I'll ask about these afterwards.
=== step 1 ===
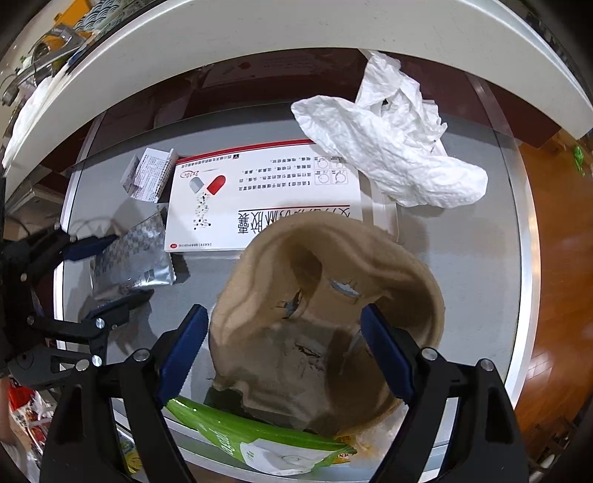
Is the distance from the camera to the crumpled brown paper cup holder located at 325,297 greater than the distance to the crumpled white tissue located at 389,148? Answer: Yes
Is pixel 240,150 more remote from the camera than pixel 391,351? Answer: Yes
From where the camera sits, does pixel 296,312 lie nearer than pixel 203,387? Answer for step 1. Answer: Yes
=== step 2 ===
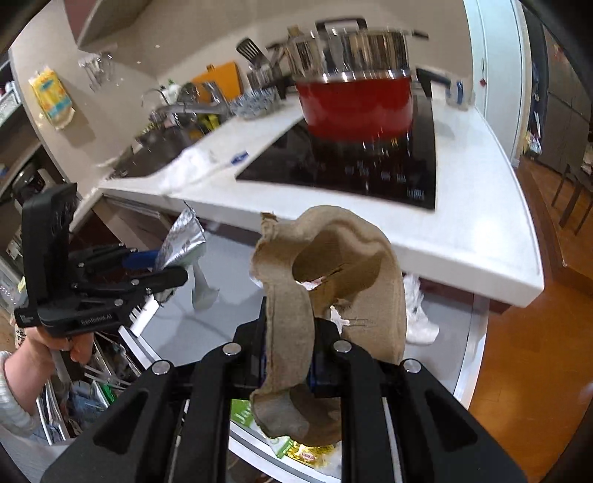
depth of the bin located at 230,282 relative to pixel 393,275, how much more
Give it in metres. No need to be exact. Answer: 0.26 m
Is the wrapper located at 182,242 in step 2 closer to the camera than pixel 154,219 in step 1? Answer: No
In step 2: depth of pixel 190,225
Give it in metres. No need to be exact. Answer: 0.20 m
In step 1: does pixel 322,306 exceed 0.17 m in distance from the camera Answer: No
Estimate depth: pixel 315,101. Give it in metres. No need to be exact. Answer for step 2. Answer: 0.28 m
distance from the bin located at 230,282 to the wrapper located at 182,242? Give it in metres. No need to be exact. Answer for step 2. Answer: 0.19 m
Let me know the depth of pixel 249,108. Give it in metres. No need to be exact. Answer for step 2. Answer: 0.53 m
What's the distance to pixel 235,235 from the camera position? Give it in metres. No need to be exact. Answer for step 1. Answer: 0.13 m
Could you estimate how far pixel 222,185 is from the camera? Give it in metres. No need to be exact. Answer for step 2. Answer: 0.35 m
